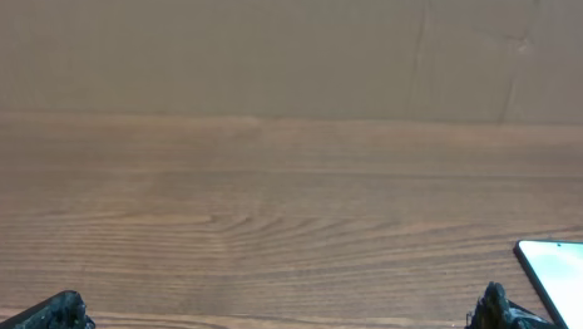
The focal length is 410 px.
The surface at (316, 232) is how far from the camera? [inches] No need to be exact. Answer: approximately 15 in
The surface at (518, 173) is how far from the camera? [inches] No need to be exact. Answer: approximately 19 in
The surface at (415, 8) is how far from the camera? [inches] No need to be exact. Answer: approximately 22 in
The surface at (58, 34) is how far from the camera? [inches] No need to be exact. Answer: approximately 23 in
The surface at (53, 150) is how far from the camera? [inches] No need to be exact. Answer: approximately 20 in
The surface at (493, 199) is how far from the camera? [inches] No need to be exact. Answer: approximately 17 in
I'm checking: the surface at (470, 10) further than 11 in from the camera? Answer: yes
